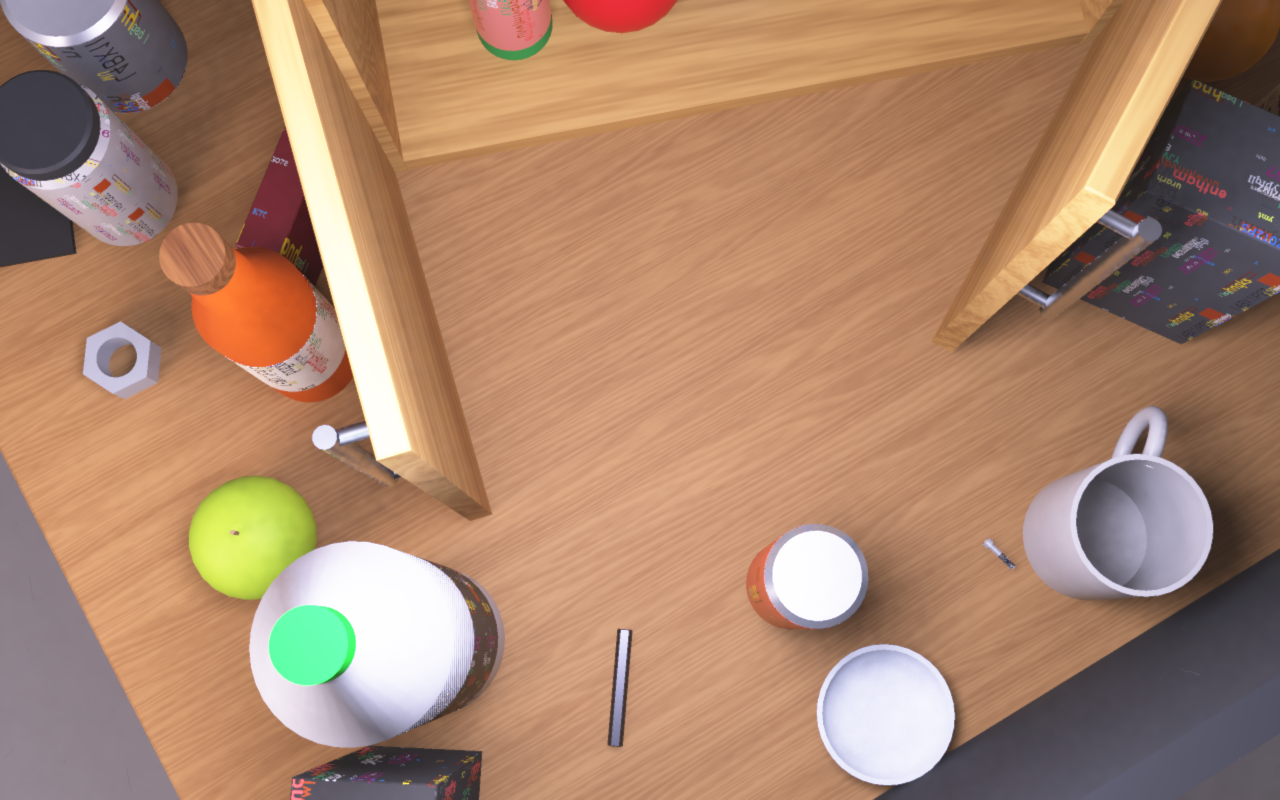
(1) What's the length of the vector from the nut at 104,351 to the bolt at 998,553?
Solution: 55.5 cm
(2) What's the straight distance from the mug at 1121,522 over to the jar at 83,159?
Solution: 62.9 cm
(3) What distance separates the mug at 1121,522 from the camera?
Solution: 83.9 cm
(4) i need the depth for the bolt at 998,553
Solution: 83.5 cm
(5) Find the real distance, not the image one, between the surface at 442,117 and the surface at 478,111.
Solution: 2.3 cm
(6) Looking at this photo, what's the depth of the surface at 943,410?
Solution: 85.5 cm
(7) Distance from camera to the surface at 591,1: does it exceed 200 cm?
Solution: No
